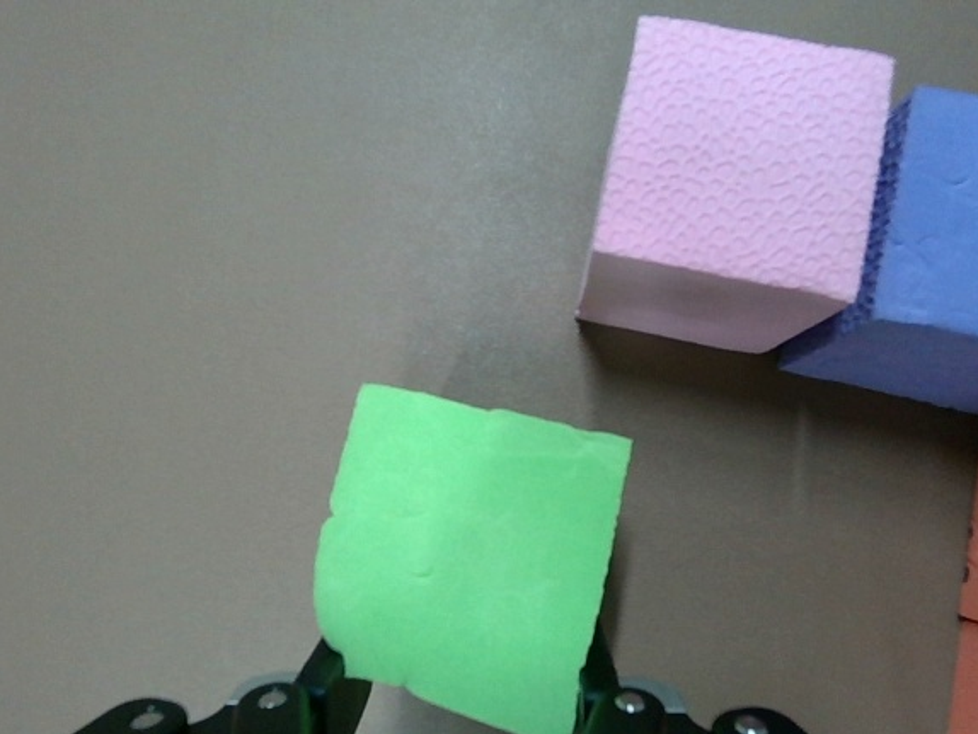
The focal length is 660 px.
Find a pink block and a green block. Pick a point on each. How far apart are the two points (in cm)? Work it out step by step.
Pink block: at (748, 145), depth ≈ 14.9 cm
Green block: at (467, 537), depth ≈ 13.0 cm
Difference across the image ≈ 10.6 cm
Depth difference = 14.9 − 13.0 = 1.9 cm
Distance = √(difference across the image² + depth difference²) = √(10.6² + 1.9²) = 10.8 cm
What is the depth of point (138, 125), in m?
0.225
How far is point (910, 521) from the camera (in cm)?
19.6
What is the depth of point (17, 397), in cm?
21.6
